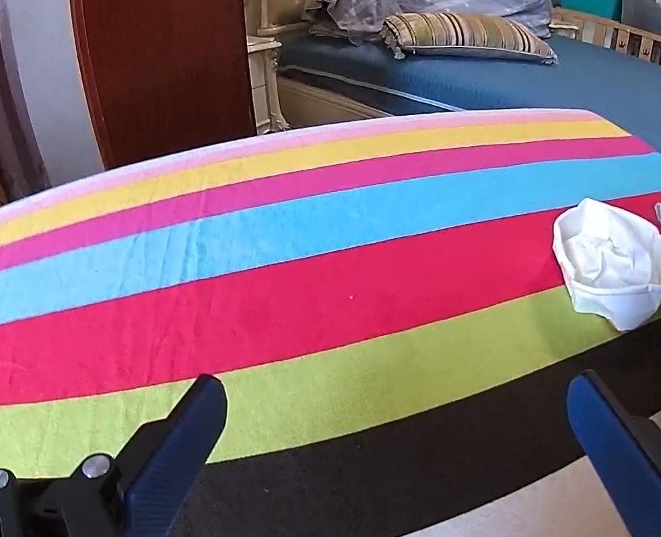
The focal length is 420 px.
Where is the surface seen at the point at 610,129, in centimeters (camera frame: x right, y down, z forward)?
(30.8, -15.9, 36.9)

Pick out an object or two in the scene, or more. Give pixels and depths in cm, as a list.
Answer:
- white hat (612,264): 16.9 cm

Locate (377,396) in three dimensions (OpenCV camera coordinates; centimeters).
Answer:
(1.8, 5.2, 16.4)

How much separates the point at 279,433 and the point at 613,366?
151mm

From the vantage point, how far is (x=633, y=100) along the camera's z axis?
0.874m

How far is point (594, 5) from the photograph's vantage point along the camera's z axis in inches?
90.04

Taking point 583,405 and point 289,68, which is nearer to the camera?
point 583,405

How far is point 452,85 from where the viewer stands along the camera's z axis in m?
1.025

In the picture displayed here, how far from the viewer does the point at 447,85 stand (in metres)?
1.037

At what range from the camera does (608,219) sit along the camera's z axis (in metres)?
0.182

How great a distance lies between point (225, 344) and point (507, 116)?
36.7 centimetres

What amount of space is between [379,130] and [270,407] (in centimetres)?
28.5

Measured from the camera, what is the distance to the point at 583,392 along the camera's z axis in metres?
0.092

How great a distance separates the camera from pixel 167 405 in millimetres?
170

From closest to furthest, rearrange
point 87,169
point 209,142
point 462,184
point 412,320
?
point 412,320, point 462,184, point 209,142, point 87,169

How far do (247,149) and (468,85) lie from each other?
850 mm

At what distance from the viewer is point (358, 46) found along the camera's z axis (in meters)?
1.359

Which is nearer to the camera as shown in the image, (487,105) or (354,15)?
(487,105)
